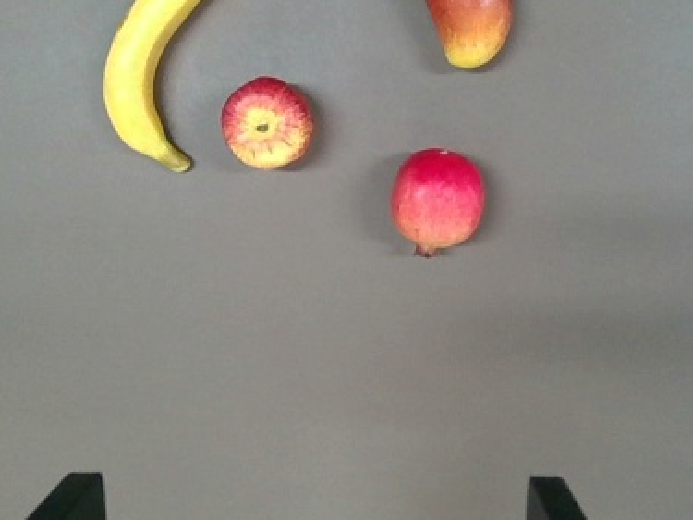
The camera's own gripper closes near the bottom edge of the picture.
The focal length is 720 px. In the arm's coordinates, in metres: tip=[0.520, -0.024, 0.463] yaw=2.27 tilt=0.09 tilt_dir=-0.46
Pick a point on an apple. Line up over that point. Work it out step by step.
Apple: at (267, 124)
Where the gripper would land: (395, 246)
Gap right in the image ≈ -0.096 m
Gap up in the image ≈ 0.105 m
Image right, in the arm's axes = (cos(yaw), sin(yaw)) = (cos(2.27), sin(2.27)) = (-0.644, 0.765)
Image up, in the arm's axes = (-sin(yaw), cos(yaw)) = (-0.765, -0.644)
Move = gap right * image right + gap up * image up = -0.096 * (-0.644, 0.765) + 0.105 * (-0.765, -0.644) = (-0.019, -0.141) m
Goal = tip + move = (0.520, -0.024) + (-0.019, -0.141) = (0.501, -0.165) m
Length of the move = sqrt((-0.019)^2 + (-0.141)^2) = 0.142 m
Lined up already (within 0.02 m)? 0.142 >= 0.02, so no
